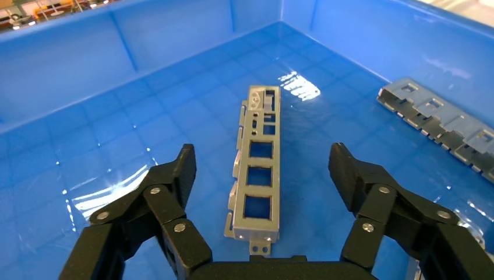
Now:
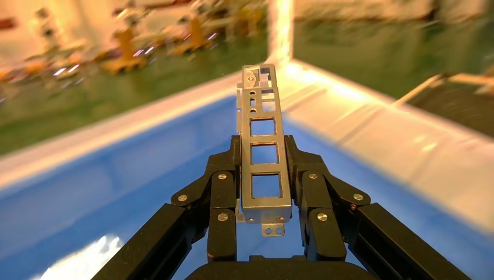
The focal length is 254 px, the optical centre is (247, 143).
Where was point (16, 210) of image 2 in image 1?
[15, 83]
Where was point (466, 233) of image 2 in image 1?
out of view
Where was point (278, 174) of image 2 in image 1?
moved
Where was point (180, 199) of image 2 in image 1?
on the gripper
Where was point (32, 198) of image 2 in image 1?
[31, 69]
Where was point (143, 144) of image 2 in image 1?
[159, 18]
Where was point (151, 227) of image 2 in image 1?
on the gripper
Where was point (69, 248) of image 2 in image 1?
[79, 133]
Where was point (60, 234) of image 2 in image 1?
[70, 119]
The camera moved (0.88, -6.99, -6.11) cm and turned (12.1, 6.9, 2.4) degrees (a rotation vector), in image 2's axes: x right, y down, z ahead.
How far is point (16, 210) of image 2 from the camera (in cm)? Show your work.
In image 1: (15, 83)
Lens distortion: small
With the camera's turn undone = (15, 83) rotated by (-12.1, -6.9, -2.4) degrees = (-43, 145)
Parallax in y = 145 - 210 = -65 px
Pixels from centre = 145 - 143 = 2 px
Depth = (focal length × move down - pixels from centre × move ahead) / parallax = (254 × (-6.99) - 2 × (-6.11)) / (-65) = (-1775.46 - (-12.22)) / (-65) = -1763.24 / (-65) = 27.1 cm
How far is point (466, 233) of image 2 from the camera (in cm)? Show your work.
In image 1: out of view, so can't triangulate
Depth ≈ 22.8 cm
